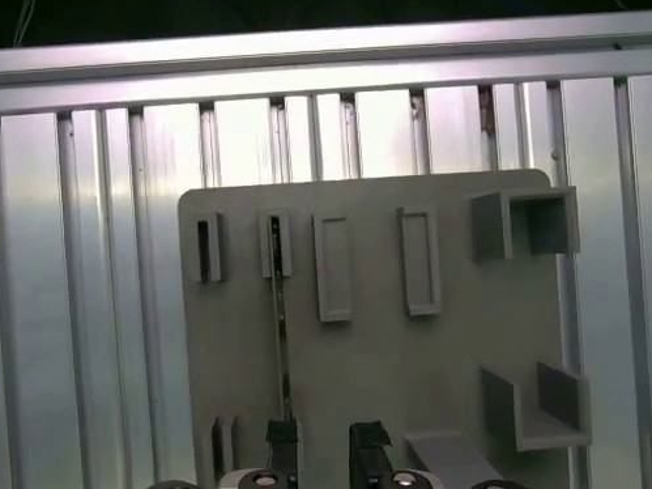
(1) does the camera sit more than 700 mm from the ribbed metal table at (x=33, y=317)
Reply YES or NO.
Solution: NO
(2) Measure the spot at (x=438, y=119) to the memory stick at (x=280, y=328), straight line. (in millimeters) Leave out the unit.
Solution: 147
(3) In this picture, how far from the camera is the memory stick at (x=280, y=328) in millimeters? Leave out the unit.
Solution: 280
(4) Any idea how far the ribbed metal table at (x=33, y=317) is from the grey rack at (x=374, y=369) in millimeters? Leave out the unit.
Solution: 192
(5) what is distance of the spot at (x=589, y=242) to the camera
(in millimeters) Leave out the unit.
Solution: 305
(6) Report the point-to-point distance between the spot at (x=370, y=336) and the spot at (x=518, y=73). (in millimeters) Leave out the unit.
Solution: 172
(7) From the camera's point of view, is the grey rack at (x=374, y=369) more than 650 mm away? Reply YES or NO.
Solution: NO
